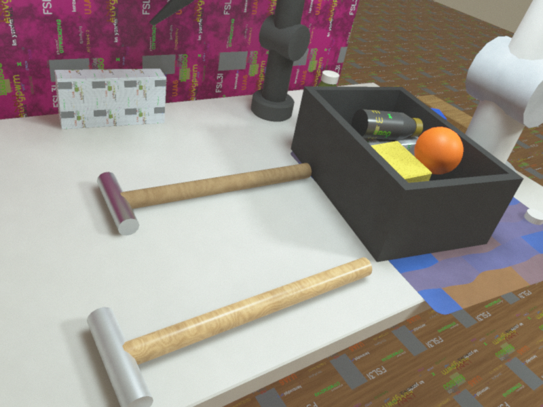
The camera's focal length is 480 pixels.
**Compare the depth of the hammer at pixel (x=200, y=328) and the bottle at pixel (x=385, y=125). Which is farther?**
bottle

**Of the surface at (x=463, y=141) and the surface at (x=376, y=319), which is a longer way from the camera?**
surface at (x=463, y=141)

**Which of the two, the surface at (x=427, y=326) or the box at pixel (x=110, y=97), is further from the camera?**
surface at (x=427, y=326)

